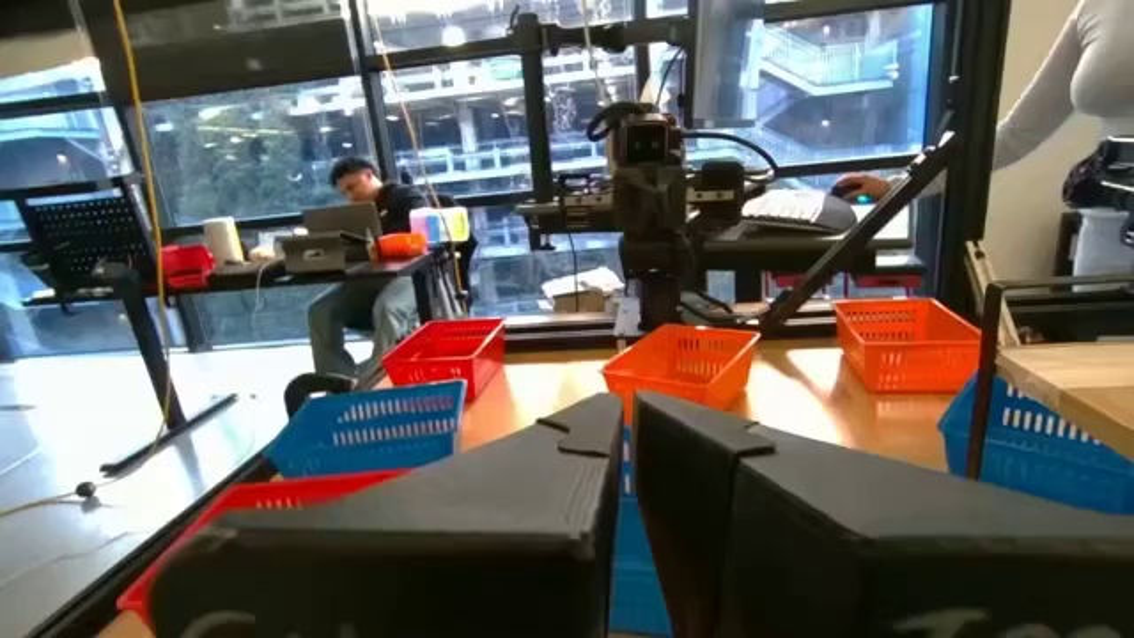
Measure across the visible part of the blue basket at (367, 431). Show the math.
True size ≈ 16.9 cm
Edge pixels: (273, 442), (460, 420)
Apparent size = √((460 − 273)² + (442 − 420)²) = 188 px
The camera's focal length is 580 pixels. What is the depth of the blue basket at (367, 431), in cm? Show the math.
Depth = focal length × true size ÷ apparent size = 580 × 16.9 ÷ 188 = 52.1 cm
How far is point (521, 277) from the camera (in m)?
3.349
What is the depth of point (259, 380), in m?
3.372
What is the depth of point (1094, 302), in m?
0.716
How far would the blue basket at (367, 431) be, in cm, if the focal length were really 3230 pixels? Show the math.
Depth = focal length × true size ÷ apparent size = 3230 × 16.9 ÷ 188 = 290.4 cm
